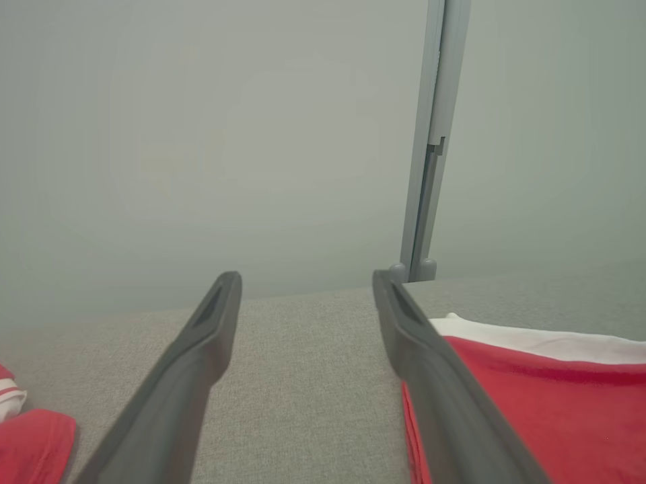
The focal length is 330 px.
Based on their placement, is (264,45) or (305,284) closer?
(264,45)

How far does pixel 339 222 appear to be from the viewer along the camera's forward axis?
66.4 cm

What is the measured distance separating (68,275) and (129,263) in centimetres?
11.5

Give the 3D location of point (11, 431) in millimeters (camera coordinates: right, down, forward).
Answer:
(-193, 117, 183)

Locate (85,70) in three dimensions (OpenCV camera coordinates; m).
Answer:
(-0.356, -0.258, 0.479)

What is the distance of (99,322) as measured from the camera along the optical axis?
0.362 meters

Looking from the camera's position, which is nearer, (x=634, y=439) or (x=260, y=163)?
(x=634, y=439)

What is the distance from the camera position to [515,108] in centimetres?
64.1

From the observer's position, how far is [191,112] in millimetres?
534

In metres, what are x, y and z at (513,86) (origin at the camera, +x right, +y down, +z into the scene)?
(0.356, -0.291, 0.624)

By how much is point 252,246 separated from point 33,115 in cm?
40.2

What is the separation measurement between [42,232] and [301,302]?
1.645 ft

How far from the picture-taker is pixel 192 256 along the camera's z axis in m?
0.627

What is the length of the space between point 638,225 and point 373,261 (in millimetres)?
689

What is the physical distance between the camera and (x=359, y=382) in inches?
10.51

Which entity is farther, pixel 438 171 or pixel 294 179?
pixel 438 171

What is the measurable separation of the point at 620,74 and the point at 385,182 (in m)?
0.511

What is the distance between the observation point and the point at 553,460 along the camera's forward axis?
183 millimetres

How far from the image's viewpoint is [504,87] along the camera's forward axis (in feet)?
2.042

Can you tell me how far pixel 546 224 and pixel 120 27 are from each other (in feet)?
2.973

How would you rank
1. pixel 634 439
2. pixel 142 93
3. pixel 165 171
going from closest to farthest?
pixel 634 439
pixel 142 93
pixel 165 171

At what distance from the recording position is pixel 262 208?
62.0cm

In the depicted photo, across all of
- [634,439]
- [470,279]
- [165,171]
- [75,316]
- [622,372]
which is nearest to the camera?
[634,439]
